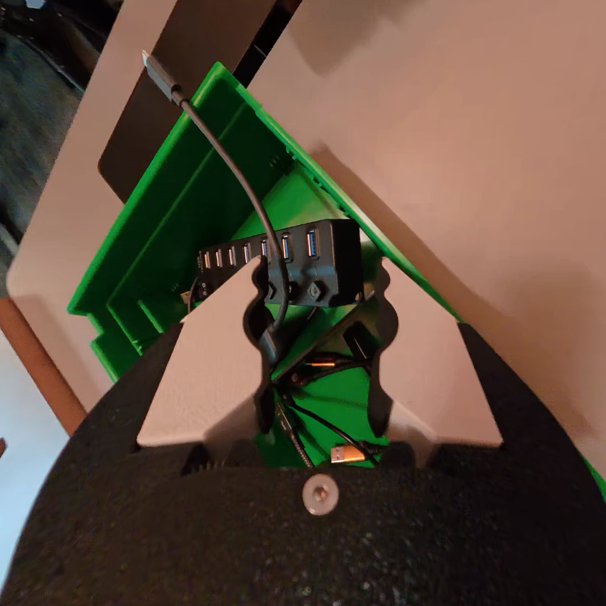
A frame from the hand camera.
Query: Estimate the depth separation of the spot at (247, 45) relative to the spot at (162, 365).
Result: 0.170 m
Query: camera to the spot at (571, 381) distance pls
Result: 0.191 m
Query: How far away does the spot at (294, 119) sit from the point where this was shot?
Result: 0.246 m
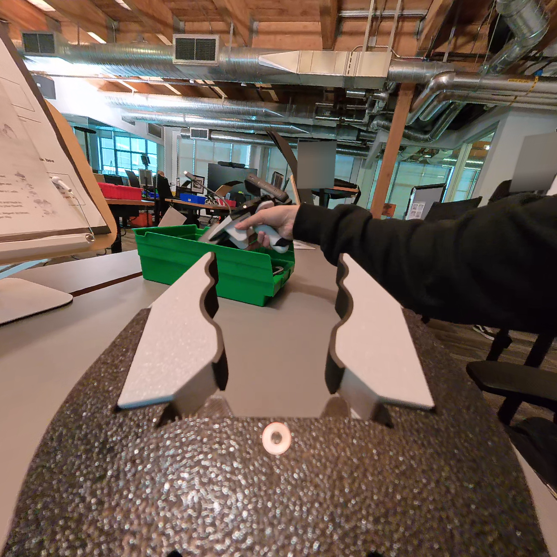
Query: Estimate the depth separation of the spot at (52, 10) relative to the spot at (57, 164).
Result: 3.355 m
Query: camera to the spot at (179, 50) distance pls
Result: 3.199 m
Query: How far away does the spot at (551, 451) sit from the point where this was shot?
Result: 0.257 m
